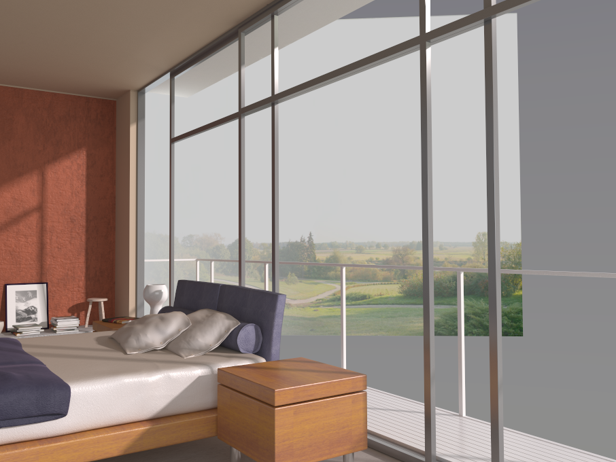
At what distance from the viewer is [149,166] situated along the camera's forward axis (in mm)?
24867

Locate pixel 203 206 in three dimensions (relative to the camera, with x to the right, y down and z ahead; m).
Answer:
(-4.24, -1.01, 24.60)

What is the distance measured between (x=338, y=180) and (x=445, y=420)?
2032cm

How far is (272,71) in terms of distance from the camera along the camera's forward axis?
4.79 meters

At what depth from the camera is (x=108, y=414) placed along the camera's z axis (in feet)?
10.3

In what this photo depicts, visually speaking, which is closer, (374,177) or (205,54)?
(205,54)

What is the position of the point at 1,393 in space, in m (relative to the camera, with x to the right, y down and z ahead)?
(-1.43, 0.76, 2.85)

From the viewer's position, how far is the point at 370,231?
2389cm

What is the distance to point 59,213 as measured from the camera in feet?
24.4

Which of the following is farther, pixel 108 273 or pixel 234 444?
pixel 108 273

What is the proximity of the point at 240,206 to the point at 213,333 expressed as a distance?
1553mm

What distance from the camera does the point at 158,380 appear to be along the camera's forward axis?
329 centimetres

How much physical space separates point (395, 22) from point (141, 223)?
19.3 m

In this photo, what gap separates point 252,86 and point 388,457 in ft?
73.3

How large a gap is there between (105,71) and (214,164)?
59.3 ft

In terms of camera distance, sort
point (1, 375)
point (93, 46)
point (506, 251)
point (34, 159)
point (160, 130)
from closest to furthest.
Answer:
point (1, 375)
point (93, 46)
point (34, 159)
point (506, 251)
point (160, 130)

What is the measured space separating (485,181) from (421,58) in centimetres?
2113

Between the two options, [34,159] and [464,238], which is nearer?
[34,159]

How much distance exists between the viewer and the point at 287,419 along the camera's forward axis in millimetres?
2895

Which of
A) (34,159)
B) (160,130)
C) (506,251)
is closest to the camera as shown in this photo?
(34,159)

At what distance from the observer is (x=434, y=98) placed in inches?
935

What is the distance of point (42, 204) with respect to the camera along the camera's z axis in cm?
734

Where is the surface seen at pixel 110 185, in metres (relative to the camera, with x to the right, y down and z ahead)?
(-2.54, -0.58, 7.80)
